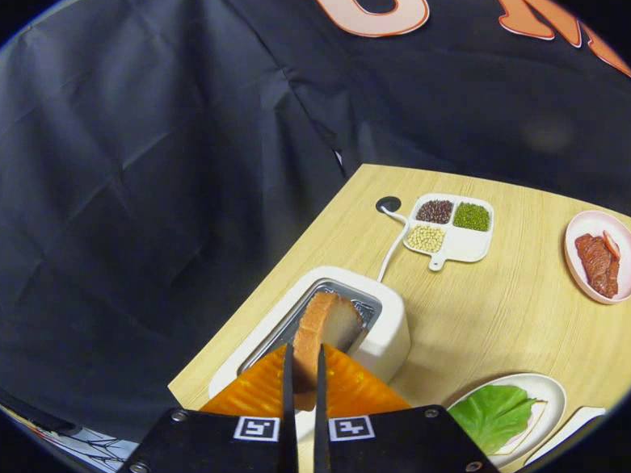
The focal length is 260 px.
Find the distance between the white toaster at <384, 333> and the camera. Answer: 208 mm.
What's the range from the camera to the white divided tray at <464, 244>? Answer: 401 mm.
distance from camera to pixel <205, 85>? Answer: 670 mm.
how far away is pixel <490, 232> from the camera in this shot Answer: 390 mm.
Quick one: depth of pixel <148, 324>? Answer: 631 mm.
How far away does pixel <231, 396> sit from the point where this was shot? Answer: 83 mm.
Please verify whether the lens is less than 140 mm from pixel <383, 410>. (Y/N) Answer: Y.
